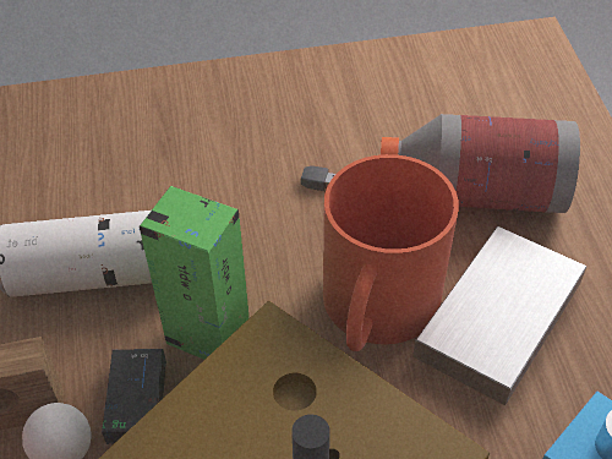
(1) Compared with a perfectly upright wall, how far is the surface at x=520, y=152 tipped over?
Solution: ~59°
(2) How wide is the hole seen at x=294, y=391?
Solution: ~2.7cm
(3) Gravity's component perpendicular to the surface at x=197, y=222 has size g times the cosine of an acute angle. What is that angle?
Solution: ~0°
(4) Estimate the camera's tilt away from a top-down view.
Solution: ~41°
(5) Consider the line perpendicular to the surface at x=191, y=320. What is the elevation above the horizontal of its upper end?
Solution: ~0°
